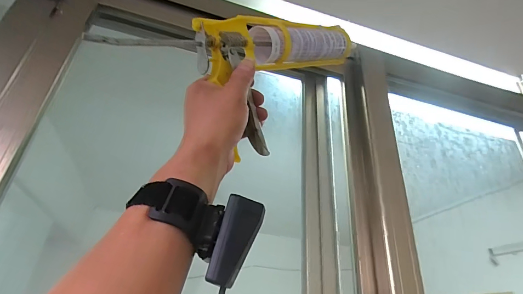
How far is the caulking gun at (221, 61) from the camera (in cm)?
40.2
